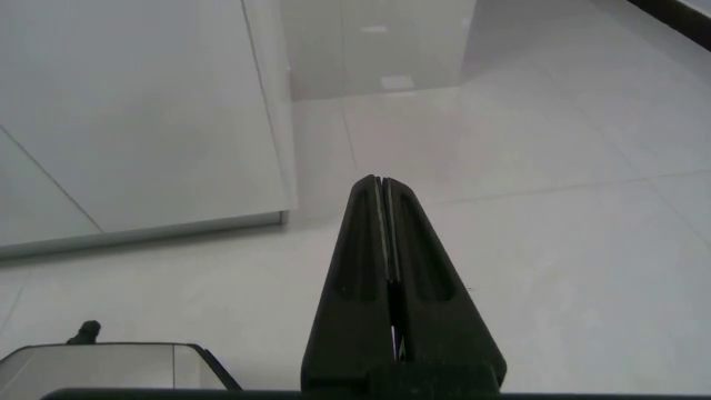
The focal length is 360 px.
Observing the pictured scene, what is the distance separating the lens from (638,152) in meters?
1.04

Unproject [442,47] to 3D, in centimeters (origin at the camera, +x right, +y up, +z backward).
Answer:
(29.5, 52.2, -121.9)

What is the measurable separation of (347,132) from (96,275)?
72.8 cm

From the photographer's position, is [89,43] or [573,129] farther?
[573,129]

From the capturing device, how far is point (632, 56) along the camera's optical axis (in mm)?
1361

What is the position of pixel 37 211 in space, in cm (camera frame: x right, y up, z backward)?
(-59.9, -1.6, -68.3)

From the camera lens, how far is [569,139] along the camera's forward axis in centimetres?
107.7

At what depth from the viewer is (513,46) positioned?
1.42 m

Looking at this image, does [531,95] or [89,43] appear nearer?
[89,43]

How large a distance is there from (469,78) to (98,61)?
3.652 feet

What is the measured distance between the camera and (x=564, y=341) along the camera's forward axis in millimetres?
709

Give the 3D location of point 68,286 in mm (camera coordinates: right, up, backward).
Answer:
(-626, -182, -792)

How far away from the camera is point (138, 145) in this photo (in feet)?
1.99

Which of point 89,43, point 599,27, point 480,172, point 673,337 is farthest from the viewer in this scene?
point 599,27

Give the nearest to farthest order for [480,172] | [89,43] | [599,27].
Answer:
[89,43]
[480,172]
[599,27]

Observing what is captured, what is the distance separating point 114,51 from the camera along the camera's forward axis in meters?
0.49

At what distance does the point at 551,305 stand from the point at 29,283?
1.13 metres

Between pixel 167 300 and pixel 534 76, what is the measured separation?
4.352 ft

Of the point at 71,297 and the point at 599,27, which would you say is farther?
the point at 599,27

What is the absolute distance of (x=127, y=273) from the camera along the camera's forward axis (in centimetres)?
80.9

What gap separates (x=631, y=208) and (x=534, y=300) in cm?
40.2

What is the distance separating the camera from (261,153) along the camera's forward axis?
0.68 meters

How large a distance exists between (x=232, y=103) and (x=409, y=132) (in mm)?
629
